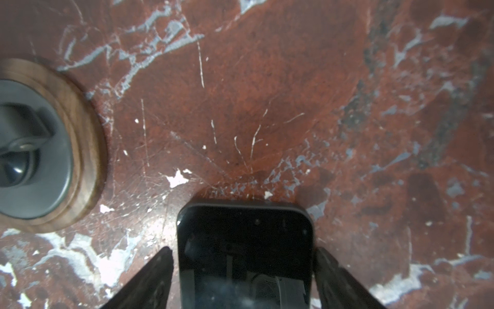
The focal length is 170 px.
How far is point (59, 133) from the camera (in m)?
0.092
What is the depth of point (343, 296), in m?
0.066
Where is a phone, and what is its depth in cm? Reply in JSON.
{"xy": [246, 246], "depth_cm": 9.0}
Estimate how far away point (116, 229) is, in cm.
10.7
